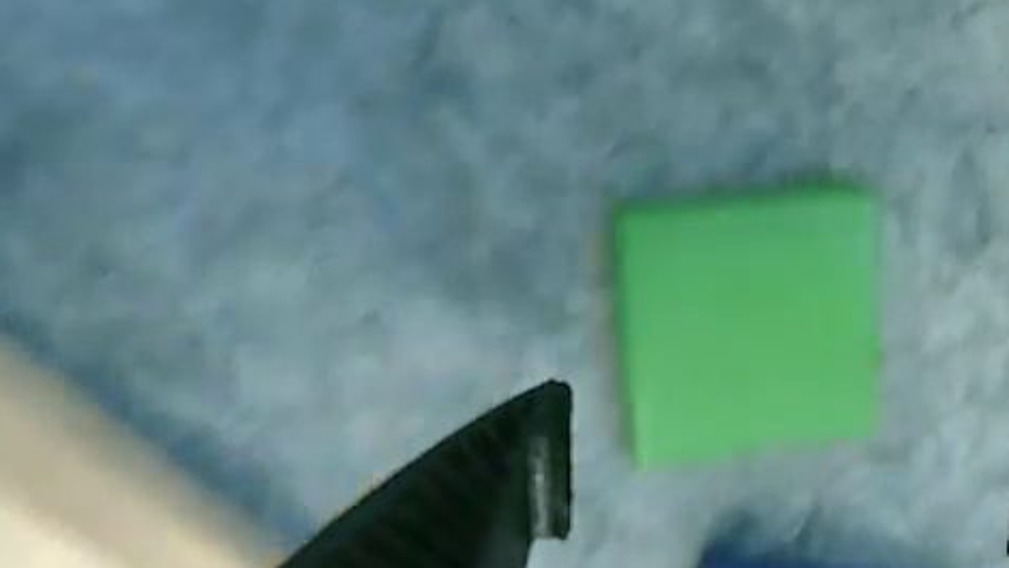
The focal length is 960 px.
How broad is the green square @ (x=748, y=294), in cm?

3.6

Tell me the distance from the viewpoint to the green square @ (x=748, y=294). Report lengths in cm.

12.9

